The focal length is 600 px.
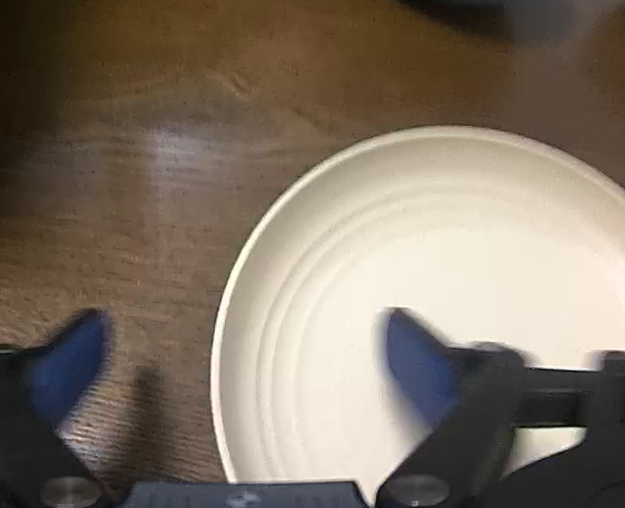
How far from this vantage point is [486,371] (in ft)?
0.34

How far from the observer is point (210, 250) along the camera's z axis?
0.719 feet

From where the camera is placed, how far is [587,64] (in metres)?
0.33

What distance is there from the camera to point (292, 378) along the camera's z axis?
19.0 centimetres

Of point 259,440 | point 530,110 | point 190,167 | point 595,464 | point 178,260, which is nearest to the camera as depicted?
point 595,464

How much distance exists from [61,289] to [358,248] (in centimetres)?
10.8

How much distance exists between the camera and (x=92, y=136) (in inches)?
9.39

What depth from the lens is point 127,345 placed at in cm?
19.5

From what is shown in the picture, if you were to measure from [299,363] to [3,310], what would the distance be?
0.10m

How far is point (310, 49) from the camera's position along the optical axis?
0.946 feet

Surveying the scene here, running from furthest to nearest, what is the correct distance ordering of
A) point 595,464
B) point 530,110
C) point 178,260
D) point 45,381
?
point 530,110
point 178,260
point 45,381
point 595,464

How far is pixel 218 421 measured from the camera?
159 millimetres

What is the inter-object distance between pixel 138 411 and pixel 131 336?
0.088 ft

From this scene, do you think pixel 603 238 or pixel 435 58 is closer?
pixel 603 238

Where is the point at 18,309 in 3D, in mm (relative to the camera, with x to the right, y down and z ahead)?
(-103, 22, 194)

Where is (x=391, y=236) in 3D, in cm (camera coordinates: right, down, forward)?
(3.0, -0.6, 22.4)

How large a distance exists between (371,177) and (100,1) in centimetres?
18.3

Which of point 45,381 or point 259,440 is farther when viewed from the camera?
point 259,440

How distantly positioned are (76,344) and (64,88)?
0.17 m

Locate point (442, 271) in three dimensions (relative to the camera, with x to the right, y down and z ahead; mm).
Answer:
(49, 7, 222)

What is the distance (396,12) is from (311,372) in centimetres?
22.0

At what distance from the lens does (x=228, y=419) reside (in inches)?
6.42
